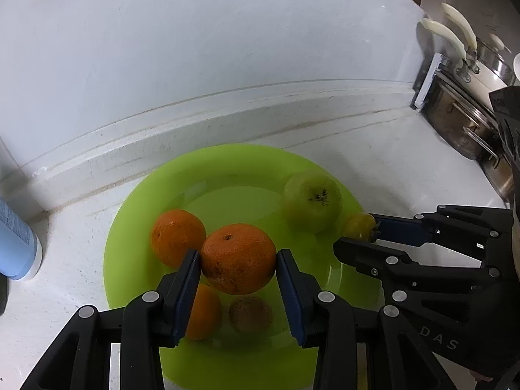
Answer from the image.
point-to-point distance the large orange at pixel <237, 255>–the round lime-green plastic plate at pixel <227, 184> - 4 inches
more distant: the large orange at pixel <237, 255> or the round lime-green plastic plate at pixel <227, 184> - the round lime-green plastic plate
